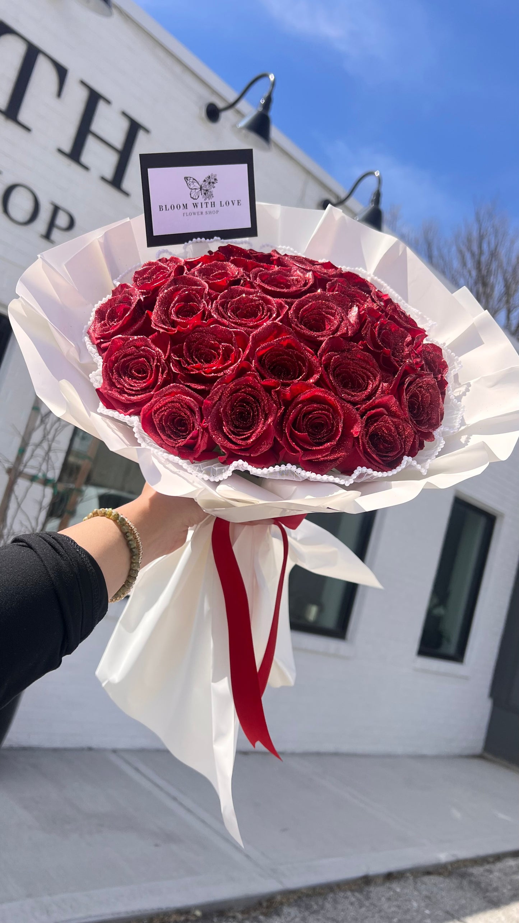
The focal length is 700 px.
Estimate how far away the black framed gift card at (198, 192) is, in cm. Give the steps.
Endpoints: (143, 198), (255, 198)
Real size ≈ 22.1 cm
Size in the image = 255 - 143 = 112 px
Distance from the camera = focal length × real size / size in the image = 700 × 22.1 / 112 = 138.1 cm
